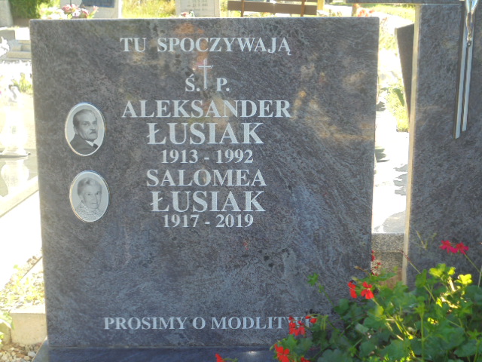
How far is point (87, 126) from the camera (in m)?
1.749
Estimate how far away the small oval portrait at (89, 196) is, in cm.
179.0
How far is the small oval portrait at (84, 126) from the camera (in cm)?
175.5
